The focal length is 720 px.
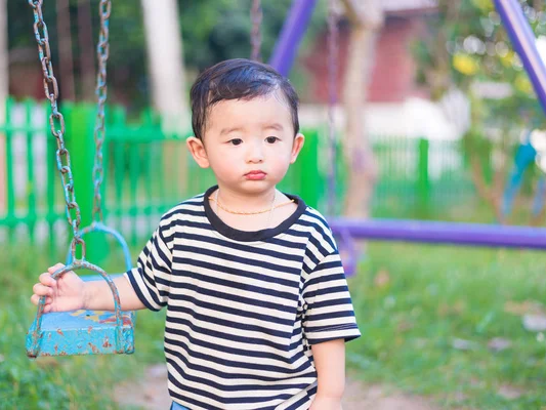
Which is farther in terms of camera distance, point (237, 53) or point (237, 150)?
point (237, 53)

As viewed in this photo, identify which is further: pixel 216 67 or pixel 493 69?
pixel 493 69

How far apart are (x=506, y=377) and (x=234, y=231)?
2027 mm

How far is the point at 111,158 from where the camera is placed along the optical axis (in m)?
7.14

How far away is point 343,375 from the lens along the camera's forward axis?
1.53m

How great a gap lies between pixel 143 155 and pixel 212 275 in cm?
498

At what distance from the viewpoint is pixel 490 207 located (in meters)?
9.24

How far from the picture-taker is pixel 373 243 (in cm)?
731

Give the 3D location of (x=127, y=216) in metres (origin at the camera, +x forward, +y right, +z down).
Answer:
(5.99, -1.21, 0.10)

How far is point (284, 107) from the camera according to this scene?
148cm

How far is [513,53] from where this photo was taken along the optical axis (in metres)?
7.08

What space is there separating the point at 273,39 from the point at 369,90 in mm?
3068

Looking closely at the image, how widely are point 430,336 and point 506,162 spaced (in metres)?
5.50

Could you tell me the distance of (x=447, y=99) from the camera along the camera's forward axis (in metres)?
8.74

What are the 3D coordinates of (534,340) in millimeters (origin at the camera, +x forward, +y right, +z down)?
(3488, 1252, 651)

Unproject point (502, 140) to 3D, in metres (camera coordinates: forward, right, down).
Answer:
(8.78, 2.77, -0.77)

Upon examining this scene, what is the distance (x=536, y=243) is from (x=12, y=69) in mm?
15905

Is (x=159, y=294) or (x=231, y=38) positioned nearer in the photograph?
(x=159, y=294)

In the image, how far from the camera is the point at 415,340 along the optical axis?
11.6 ft

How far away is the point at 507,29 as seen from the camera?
2.64 m

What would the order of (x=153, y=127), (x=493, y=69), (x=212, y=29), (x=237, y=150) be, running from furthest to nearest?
(x=212, y=29) > (x=493, y=69) > (x=153, y=127) > (x=237, y=150)

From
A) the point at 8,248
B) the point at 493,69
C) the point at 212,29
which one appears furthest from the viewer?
the point at 212,29

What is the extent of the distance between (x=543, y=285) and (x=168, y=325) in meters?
3.58
